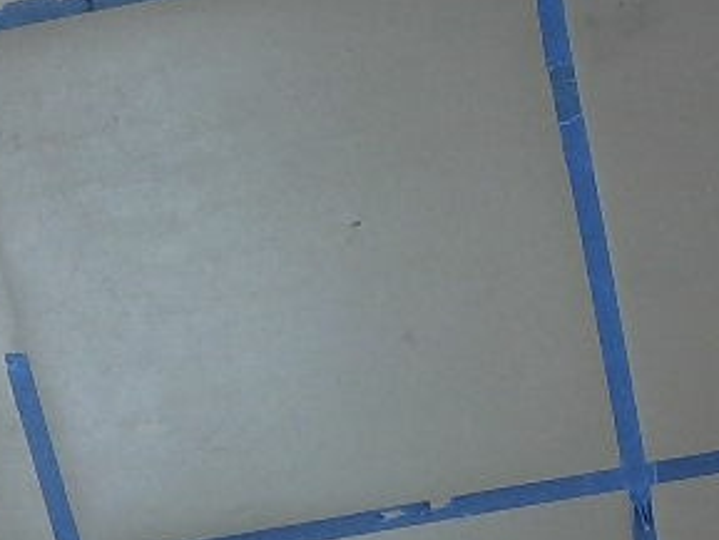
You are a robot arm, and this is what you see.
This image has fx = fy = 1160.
Estimate depth: the spot at (x=68, y=210). (in millimetres) Just the number.
486

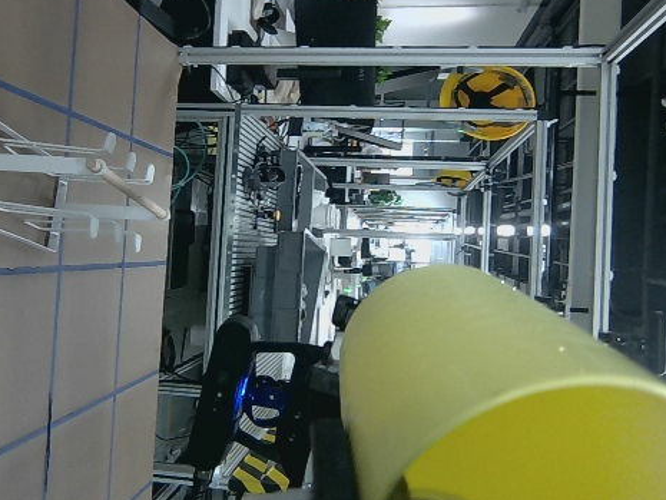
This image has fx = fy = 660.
Estimate depth: the spot at (x=126, y=90). (in millimetres) Just the number.
1187

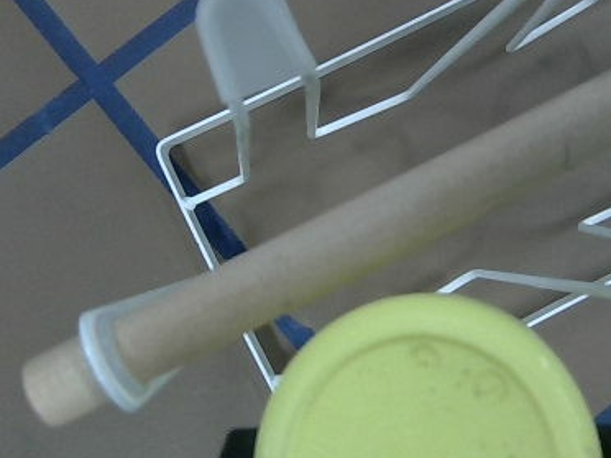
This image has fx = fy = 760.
Estimate depth: the spot at (x=495, y=23). (in millimetres) Just the number.
302

